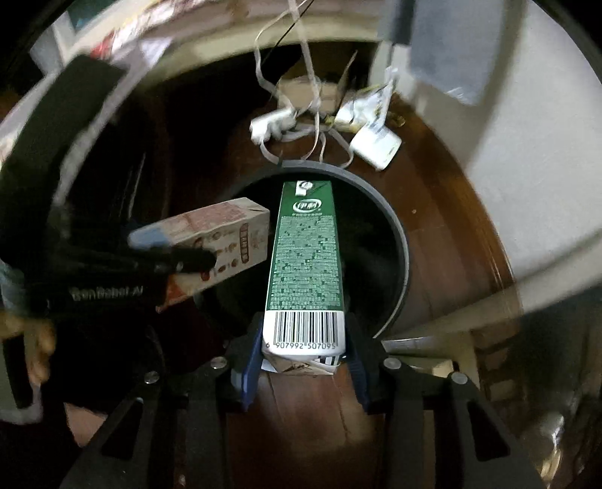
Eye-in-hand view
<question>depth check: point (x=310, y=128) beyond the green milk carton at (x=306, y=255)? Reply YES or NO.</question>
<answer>YES</answer>
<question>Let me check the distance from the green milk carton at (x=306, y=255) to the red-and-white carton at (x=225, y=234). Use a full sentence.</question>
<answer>The estimated distance from the red-and-white carton at (x=225, y=234) to the green milk carton at (x=306, y=255) is 2.6 inches.</answer>
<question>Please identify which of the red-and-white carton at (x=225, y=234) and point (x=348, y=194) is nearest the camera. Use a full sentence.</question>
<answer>Of the red-and-white carton at (x=225, y=234) and point (x=348, y=194), the lower depth value goes to the red-and-white carton at (x=225, y=234).</answer>
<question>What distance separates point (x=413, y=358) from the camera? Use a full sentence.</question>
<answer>Relative to the camera, point (x=413, y=358) sits at a depth of 7.9 inches.</answer>
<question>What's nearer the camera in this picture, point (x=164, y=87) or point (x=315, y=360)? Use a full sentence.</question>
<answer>Comparing point (x=164, y=87) and point (x=315, y=360), the smaller distance from the camera belongs to point (x=315, y=360).</answer>
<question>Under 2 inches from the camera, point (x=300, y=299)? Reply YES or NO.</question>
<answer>NO</answer>
